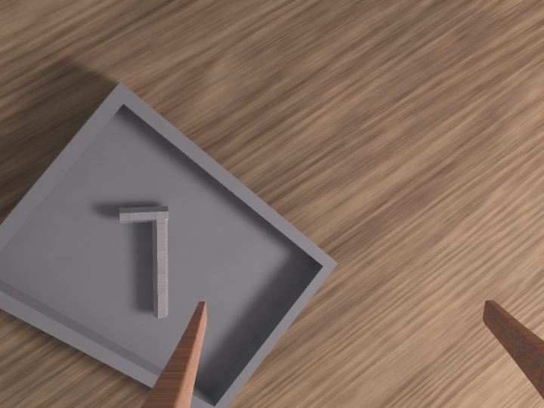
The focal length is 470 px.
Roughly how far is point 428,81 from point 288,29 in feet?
0.353

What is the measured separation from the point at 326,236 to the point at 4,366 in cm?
20.3

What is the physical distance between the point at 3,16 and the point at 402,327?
1.049 ft

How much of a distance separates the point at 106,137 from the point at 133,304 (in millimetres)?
97

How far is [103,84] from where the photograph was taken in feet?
0.797

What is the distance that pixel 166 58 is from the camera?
0.825 feet

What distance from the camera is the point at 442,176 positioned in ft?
1.106

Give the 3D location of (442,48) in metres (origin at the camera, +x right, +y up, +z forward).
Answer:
(0.115, 0.104, 0.314)

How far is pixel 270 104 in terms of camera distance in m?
0.278

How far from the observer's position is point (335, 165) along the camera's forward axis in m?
0.303

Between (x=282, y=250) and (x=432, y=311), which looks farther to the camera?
(x=432, y=311)

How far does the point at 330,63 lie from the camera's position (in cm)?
28.7

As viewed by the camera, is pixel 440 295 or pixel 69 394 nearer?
pixel 69 394

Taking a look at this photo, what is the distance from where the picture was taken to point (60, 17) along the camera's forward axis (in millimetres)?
230

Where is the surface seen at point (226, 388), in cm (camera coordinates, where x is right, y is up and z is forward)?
(-2.9, -11.6, 29.3)

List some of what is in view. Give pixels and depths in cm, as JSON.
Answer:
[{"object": "hex key", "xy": [158, 250], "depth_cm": 26.2}, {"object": "tray", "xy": [110, 261], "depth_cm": 26.1}]

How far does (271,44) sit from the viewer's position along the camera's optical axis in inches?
10.66

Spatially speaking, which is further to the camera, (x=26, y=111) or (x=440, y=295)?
(x=440, y=295)
